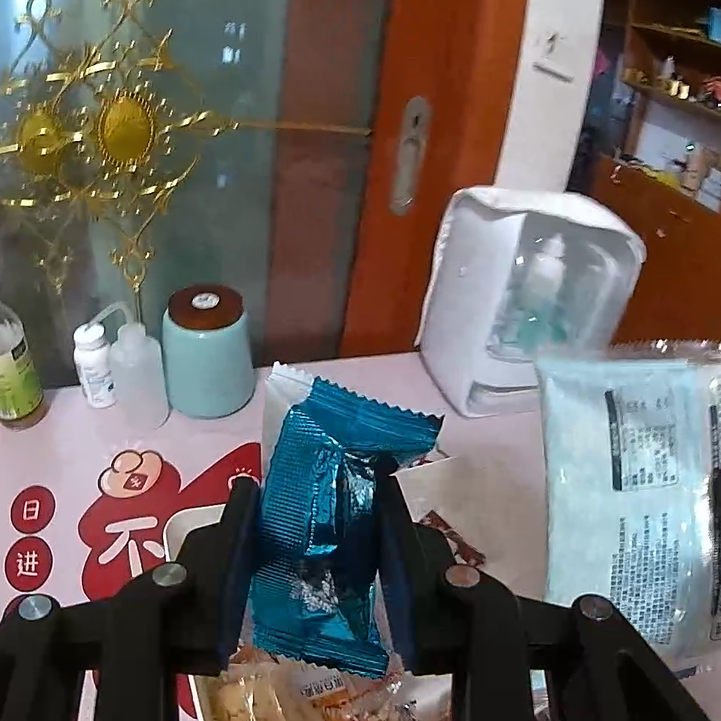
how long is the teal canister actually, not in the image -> 159 millimeters
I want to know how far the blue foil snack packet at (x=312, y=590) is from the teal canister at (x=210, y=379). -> 423 millimeters
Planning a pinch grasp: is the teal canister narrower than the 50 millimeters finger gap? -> no
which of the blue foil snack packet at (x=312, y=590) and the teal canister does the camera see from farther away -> the teal canister
